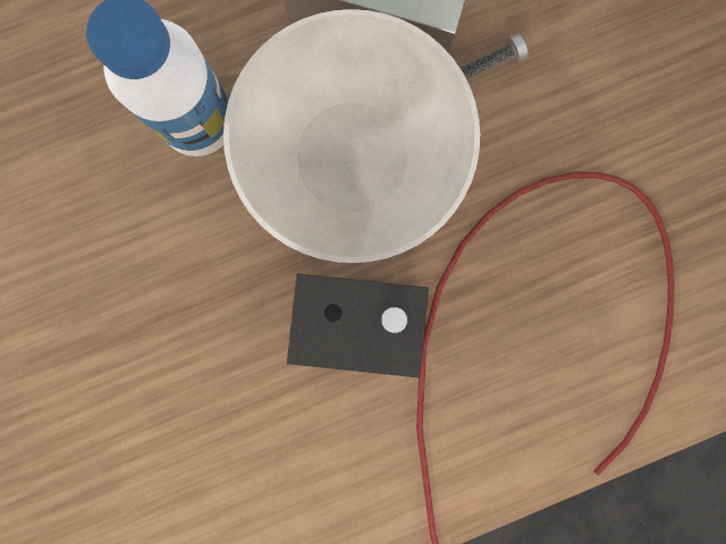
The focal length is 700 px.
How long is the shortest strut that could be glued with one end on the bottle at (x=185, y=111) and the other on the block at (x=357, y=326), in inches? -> 3.6
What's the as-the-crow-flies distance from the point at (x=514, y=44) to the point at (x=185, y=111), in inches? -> 7.5
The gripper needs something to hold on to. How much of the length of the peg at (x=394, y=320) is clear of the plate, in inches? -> 0.4
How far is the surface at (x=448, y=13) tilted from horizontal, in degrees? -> 0
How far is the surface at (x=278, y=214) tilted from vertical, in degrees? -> 29
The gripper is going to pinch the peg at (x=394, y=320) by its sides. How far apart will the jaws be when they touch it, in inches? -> 0.4
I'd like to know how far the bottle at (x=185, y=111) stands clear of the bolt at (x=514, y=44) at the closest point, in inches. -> 4.9
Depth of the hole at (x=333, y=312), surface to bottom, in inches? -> 0.4
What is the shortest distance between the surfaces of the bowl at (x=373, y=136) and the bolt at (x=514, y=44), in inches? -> 0.9
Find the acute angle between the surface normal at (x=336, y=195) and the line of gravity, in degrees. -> 0
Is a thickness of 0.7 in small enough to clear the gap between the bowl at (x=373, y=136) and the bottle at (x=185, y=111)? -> nope
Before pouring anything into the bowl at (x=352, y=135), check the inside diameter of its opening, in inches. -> 4.8
